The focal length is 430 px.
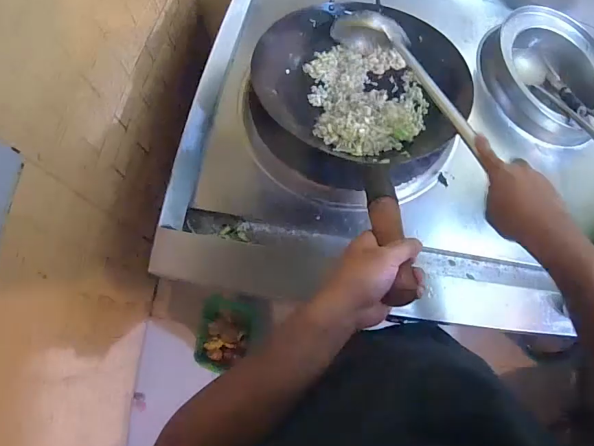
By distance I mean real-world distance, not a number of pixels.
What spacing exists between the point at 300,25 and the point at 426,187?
14.29 inches

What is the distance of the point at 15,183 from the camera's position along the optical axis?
22.79 inches

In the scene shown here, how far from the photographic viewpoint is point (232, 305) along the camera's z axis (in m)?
1.196

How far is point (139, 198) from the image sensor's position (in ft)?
3.592

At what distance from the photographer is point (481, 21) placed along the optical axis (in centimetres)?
80.5

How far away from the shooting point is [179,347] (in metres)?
1.317

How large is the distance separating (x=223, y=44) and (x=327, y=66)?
0.210 meters

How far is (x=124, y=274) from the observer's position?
105.9cm

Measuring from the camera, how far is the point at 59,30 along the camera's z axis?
58.6 centimetres

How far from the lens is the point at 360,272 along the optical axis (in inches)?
15.46

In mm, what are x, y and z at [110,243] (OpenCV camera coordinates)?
(-456, 47, 967)

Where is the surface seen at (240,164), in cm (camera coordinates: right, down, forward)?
(-9.8, -10.1, 72.4)

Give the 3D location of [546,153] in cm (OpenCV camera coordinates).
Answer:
(50.7, -14.6, 75.3)

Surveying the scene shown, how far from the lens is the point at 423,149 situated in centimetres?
64.6

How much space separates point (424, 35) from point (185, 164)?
0.471 m
